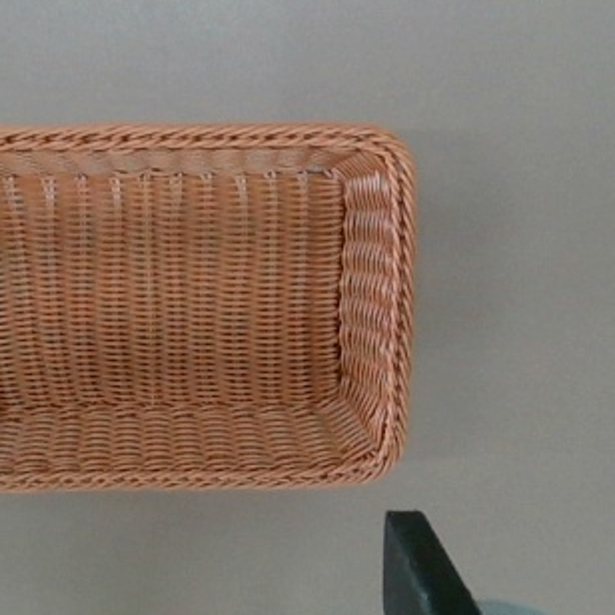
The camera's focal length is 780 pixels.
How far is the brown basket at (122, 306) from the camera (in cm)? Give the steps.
Physical span ≈ 23.9 cm
Edges: (137, 126), (141, 485)
Span in the image = √((141 − 137)² + (485 − 126)²) = 359 px
Distance from the camera = focal length × physical span / span in the image = 780 × 23.9 / 359 = 51.9 cm
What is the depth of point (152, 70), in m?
0.518
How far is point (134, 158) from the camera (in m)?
0.503
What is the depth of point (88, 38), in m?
0.512
